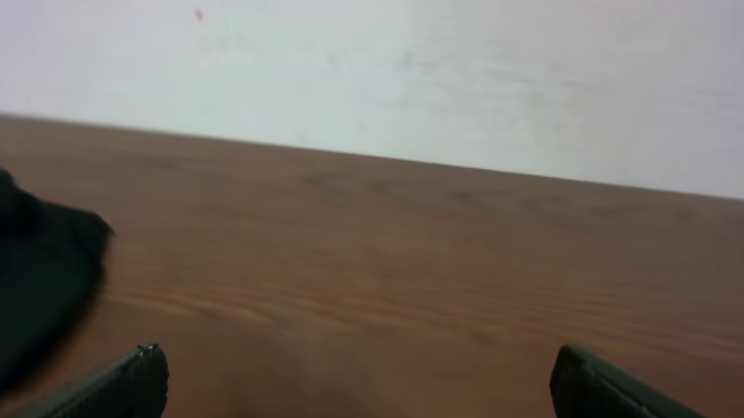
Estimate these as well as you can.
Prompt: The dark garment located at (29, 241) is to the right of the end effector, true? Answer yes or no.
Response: no

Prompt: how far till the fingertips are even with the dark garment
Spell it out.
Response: one hundred ninety-two millimetres

